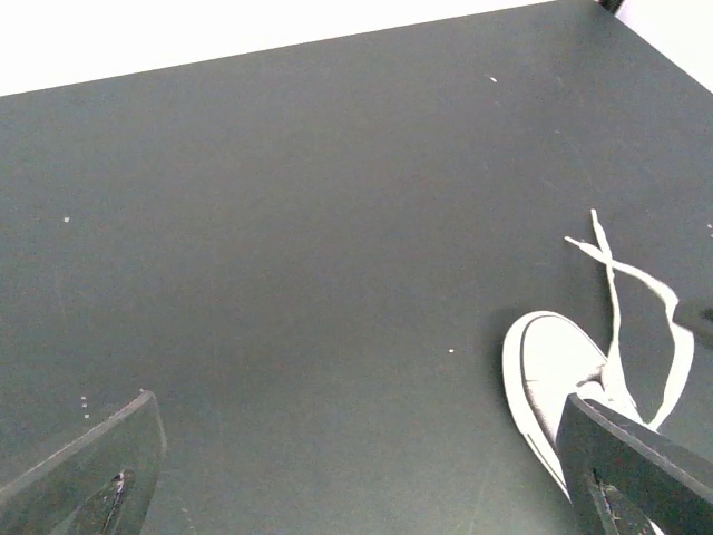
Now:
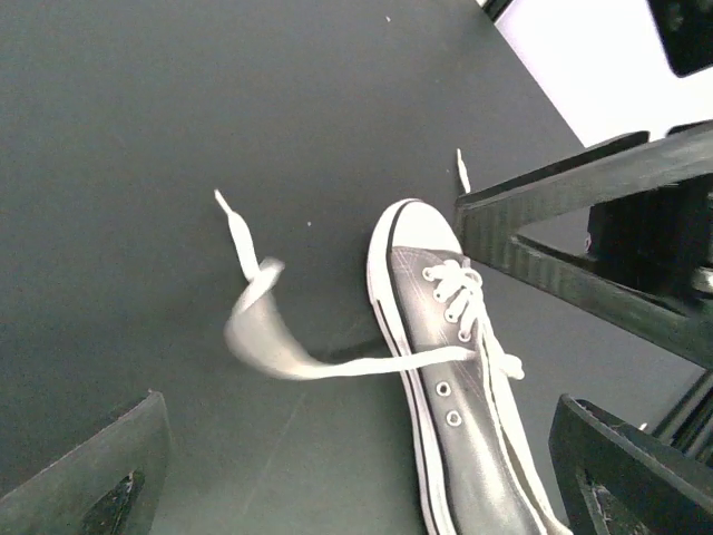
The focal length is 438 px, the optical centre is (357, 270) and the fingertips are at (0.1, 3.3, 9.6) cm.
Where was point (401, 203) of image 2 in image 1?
[525, 323]
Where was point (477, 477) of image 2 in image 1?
out of view
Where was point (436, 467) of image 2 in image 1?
out of view
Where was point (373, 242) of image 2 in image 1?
[505, 368]
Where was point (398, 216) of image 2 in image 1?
[523, 342]
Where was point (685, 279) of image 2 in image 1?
out of view
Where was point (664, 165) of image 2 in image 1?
out of view
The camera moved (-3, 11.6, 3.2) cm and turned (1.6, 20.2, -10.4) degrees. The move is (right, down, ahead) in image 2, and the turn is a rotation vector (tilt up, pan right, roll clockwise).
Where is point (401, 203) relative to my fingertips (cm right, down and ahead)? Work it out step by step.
Match in image 1: (525, 323)
Lens distortion: small
Without the rotation = (525, 323) rotated by (-1.6, -20.2, 10.4) degrees = (352, 346)
Disparity in y = 346 - 203 = 143 px
Pixels from centre = 346 - 270 = 76 px
Depth = (focal length * move down - pixels from centre * move ahead) / disparity = (438 * 11.6 - 76 * 3.2) / 143 = (5080.8 - 243.2) / 143 = 4837.6 / 143 = 33.8 cm
Right of the camera = (x - centre x) * depth / focal length = (401 - 357) * 33.8 / 438 = 3.4 cm
Down from the camera = (y - centre y) * depth / focal length = (203 - 270) * 33.8 / 438 = -5.2 cm
Offset = (right, down, depth) - fingertips = (3.4, -5.2, 33.8) - (0.1, 3.3, 9.6) = (3.3, -8.5, 24.2) cm
Between the fingers? no
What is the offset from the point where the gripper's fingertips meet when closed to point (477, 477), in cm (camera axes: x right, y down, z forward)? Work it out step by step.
Match in image 1: out of view, so can't triangulate
Depth ~ 24.2 cm
Right of the camera ~ 6.7 cm
Down from the camera ~ 11.6 cm
Offset = (right, down, depth) - fingertips = (6.7, 11.6, 24.2) - (0.1, 3.3, 9.6) = (6.6, 8.3, 14.6) cm
Between the fingers? no
